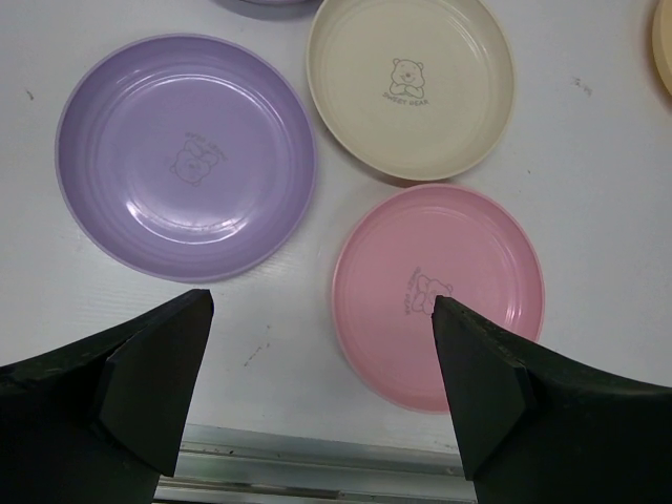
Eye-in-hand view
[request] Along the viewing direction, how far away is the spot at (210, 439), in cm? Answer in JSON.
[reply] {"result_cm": 33.9}
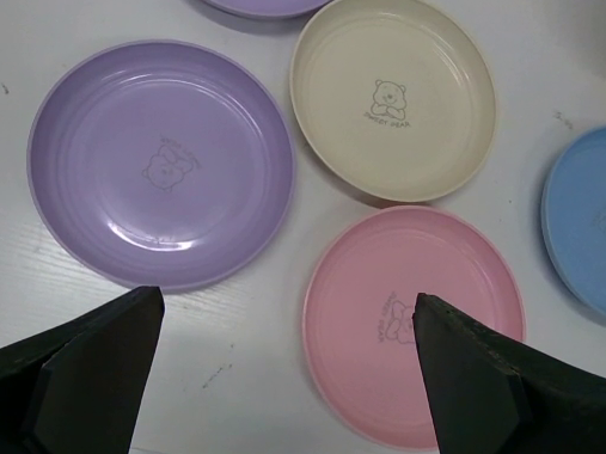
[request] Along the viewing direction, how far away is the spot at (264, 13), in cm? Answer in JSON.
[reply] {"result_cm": 41.0}
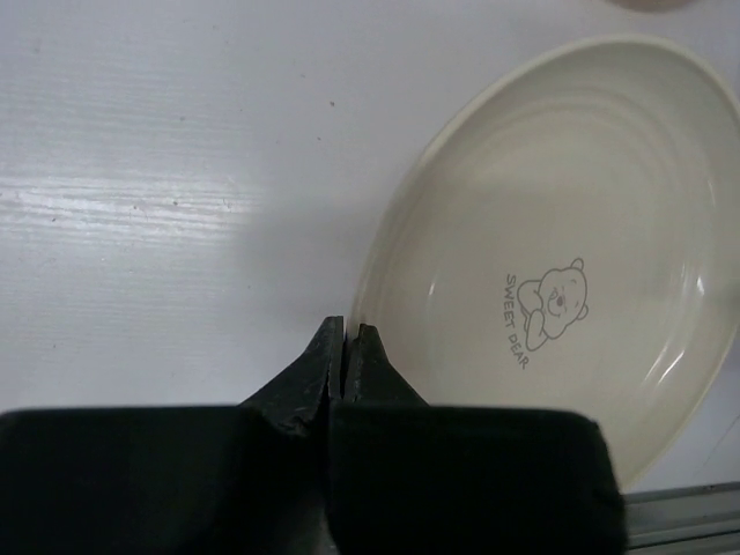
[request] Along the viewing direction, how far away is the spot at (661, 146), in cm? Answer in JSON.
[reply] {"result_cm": 17.8}
